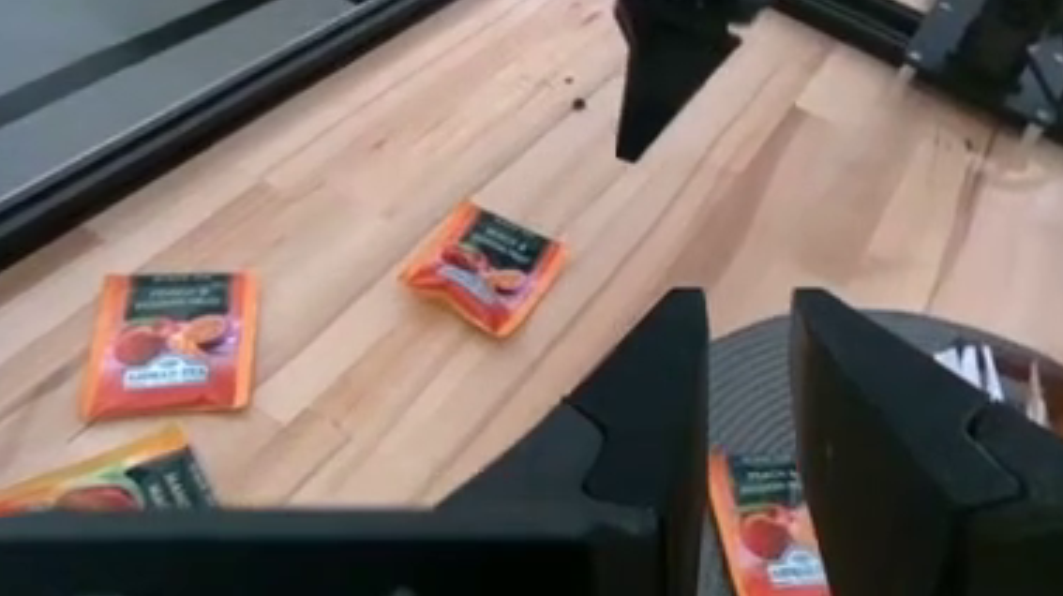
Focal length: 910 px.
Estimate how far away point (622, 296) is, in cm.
49.3
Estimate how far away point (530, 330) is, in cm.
46.2
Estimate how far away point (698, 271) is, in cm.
52.2
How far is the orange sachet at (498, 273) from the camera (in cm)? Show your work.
Physical size: about 6.6 cm
Endpoints: (435, 236), (539, 297)
Size in the image = sqrt((539 - 435)^2 + (297 - 236)^2) = 121 px
Depth = focal length * physical size / size in the image = 910 * 6.6 / 121 = 49.6 cm
